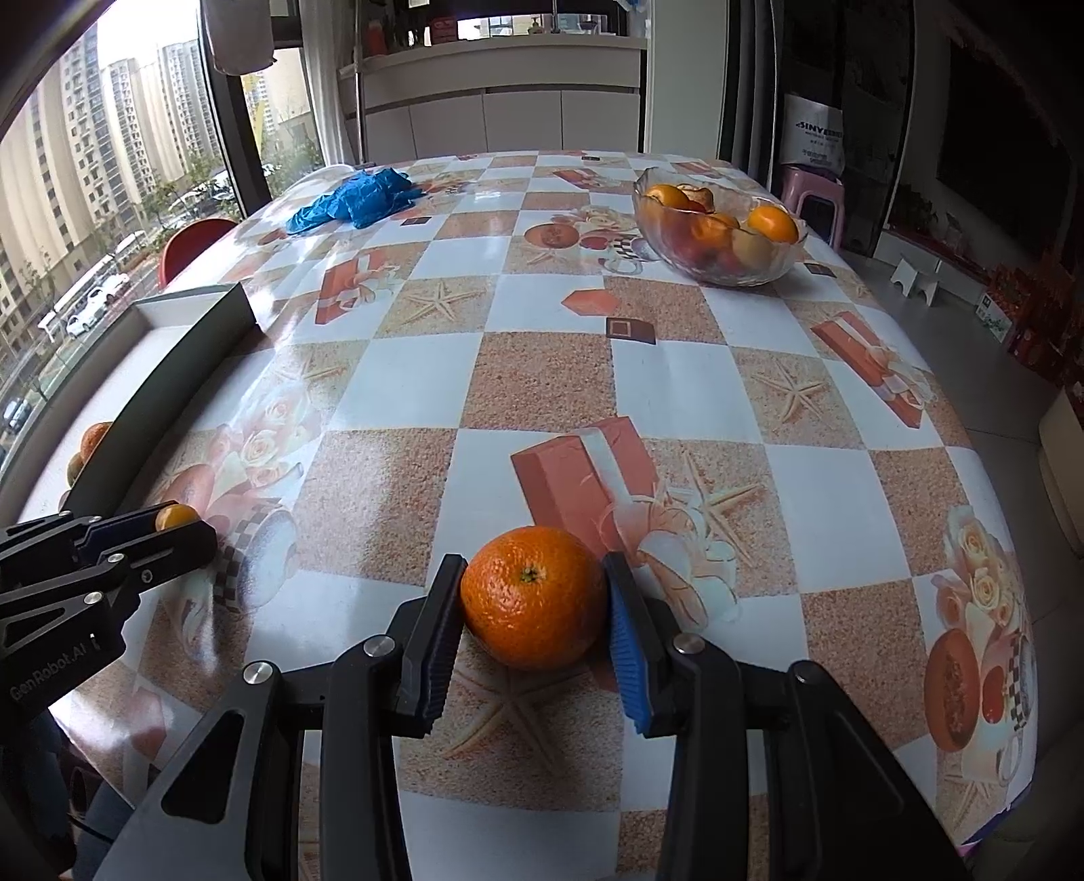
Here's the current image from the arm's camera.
The larger orange at column 532, row 591 is approximately three centimetres in width.
The camera's distance to the larger orange at column 532, row 591 comes out to nine centimetres.
